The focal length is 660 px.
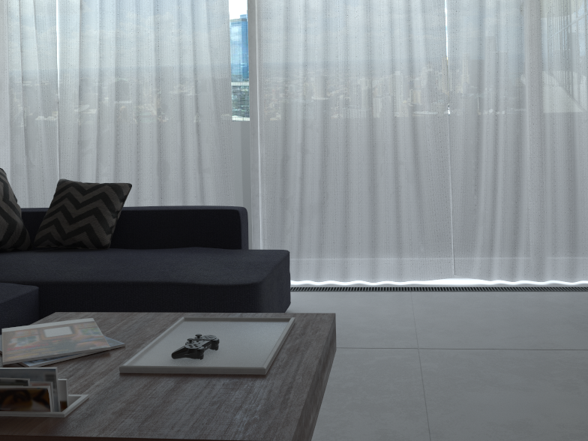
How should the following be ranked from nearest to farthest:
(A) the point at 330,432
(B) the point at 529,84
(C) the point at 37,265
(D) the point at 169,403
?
(D) the point at 169,403 → (A) the point at 330,432 → (C) the point at 37,265 → (B) the point at 529,84

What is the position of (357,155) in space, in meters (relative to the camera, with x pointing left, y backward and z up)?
(-0.38, -3.90, 0.38)

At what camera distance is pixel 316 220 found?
3.95m

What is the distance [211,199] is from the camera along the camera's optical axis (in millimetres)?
4072

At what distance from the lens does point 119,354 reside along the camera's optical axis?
154cm

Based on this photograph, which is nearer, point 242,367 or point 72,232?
point 242,367

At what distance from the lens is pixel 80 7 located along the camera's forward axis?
401 centimetres

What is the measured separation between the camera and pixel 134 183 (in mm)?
4137

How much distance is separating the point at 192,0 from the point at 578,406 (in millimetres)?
3041

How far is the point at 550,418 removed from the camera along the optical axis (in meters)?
1.96

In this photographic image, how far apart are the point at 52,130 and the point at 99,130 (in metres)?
0.31

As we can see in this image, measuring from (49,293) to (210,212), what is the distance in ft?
3.16

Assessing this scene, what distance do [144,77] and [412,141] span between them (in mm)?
1695

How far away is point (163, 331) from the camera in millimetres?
1712

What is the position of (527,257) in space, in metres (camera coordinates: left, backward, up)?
(-1.34, -3.81, -0.21)

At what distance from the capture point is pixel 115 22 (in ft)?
13.2

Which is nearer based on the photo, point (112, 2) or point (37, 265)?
point (37, 265)

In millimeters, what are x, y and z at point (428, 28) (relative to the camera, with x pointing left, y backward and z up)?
(-782, -3724, 1114)

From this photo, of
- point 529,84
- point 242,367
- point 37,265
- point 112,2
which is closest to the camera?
point 242,367

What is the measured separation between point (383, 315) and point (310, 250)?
2.97ft

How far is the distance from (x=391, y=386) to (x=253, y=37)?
248cm

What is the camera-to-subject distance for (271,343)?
5.13 ft
